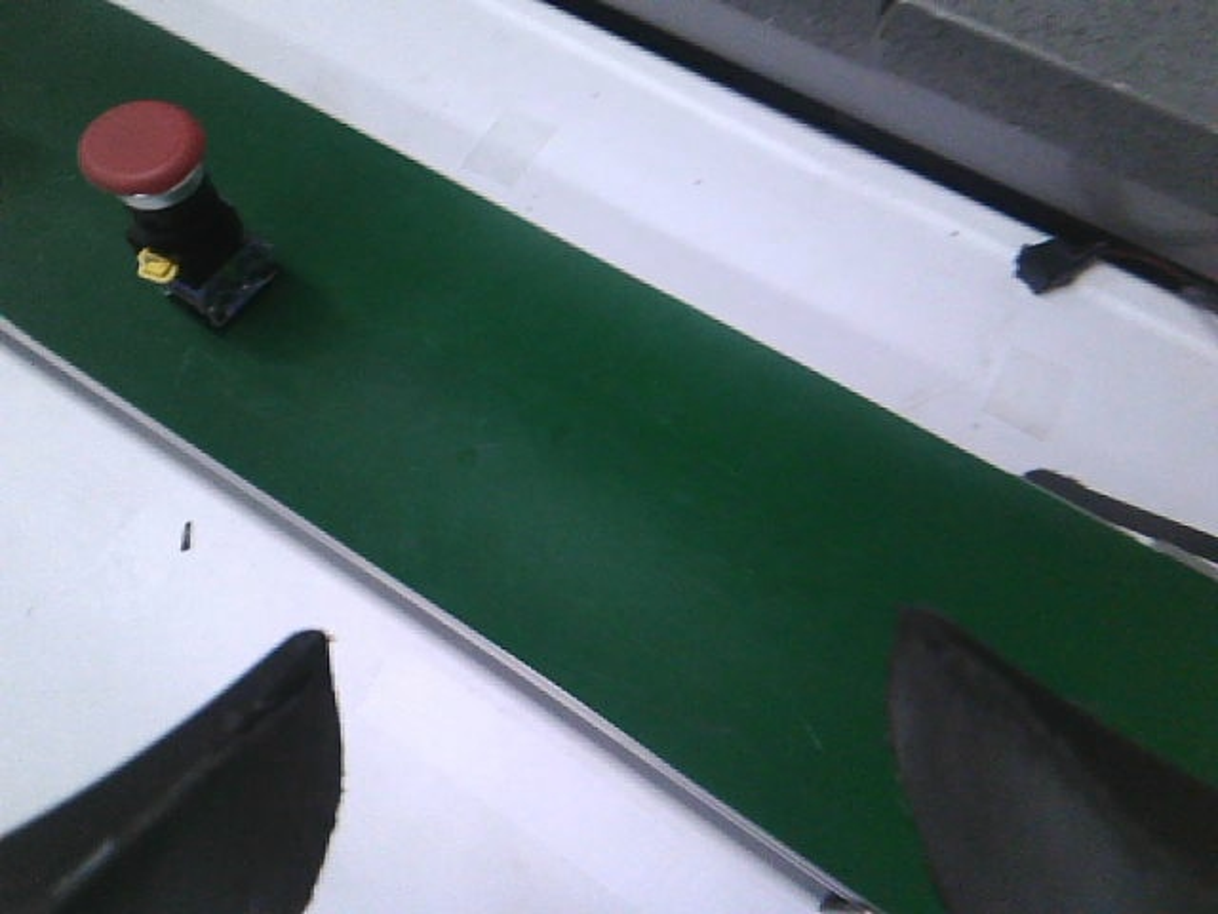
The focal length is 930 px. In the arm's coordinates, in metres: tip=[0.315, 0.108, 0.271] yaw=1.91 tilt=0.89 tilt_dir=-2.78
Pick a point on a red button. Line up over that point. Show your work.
Red button: pixel (141, 147)
Where the gripper would land: (651, 879)
Gap right in the image ≈ -0.148 m
Gap up in the image ≈ 0.203 m
Image right, in the arm's axes = (cos(yaw), sin(yaw)) = (cos(1.91), sin(1.91)) = (-0.333, 0.943)
Image up, in the arm's axes = (-sin(yaw), cos(yaw)) = (-0.943, -0.333)
Move = gap right × image right + gap up × image up = -0.148 × (-0.333, 0.943) + 0.203 × (-0.943, -0.333) = (-0.142, -0.207) m
New position = tip + move = (0.315, 0.108) + (-0.142, -0.207) = (0.173, -0.099) m
Length of the move = √((-0.142)² + (-0.207)²) = 0.251 m
Lined up already (within 0.02 m)? 0.251 ≥ 0.02, so no
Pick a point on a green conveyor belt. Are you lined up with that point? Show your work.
Green conveyor belt: pixel (670, 515)
Where the gripper would land: (651, 879)
Gap right in the image ≈ 0.014 m
Gap up in the image ≈ 0.105 m
Image right, in the arm's axes = (cos(yaw), sin(yaw)) = (cos(1.91), sin(1.91)) = (-0.333, 0.943)
Image up, in the arm's axes = (-sin(yaw), cos(yaw)) = (-0.943, -0.333)
Move = gap right × image right + gap up × image up = 0.014 × (-0.333, 0.943) + 0.105 × (-0.943, -0.333) = (-0.104, -0.022) m
New position = tip + move = (0.315, 0.108) + (-0.104, -0.022) = (0.211, 0.086) m
Length of the move = √((-0.104)² + (-0.022)²) = 0.106 m
Lined up (within 0.02 m)? 0.106 ≥ 0.02, so no
